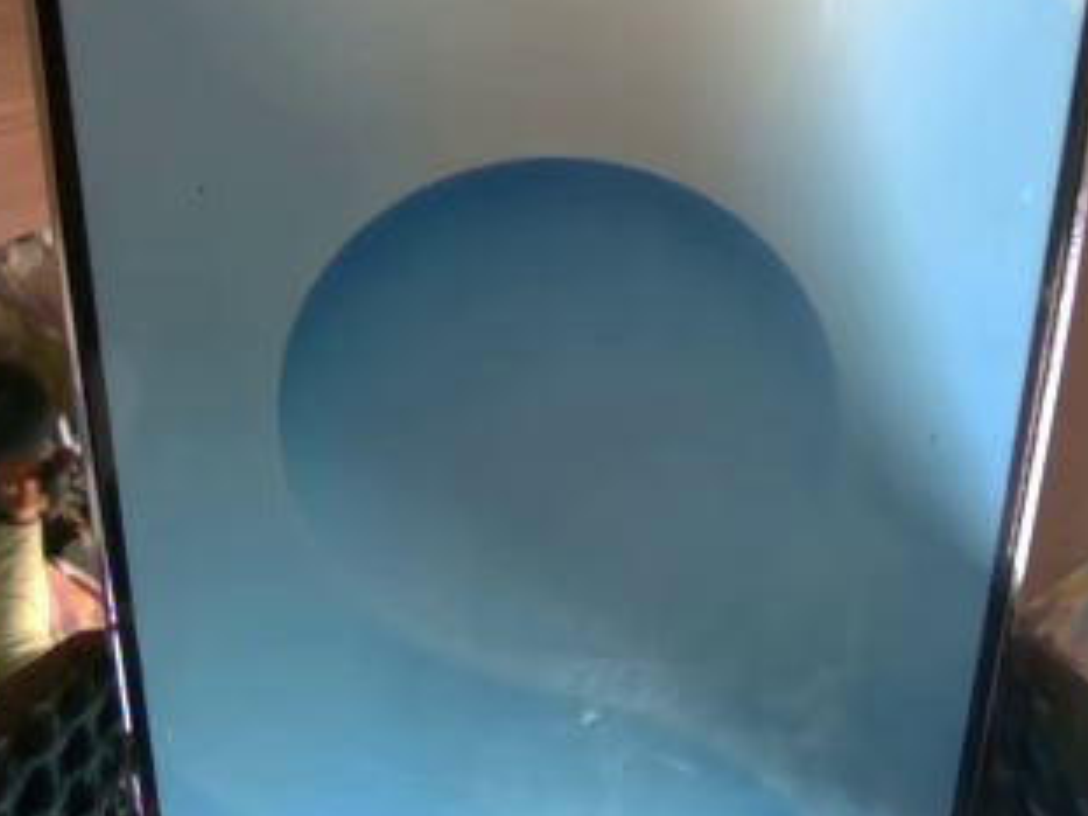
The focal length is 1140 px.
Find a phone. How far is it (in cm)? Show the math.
Pixel: (571, 36)
Opposite edges: (75, 320), (1061, 320)
Size in the image = 1061 - 75 = 986 px
Physical size: about 6.8 cm
Depth = focal length * physical size / size in the image = 1140 * 6.8 / 986 = 7.9 cm
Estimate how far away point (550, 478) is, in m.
0.083
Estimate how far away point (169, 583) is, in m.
0.085
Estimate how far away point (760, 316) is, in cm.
7.8
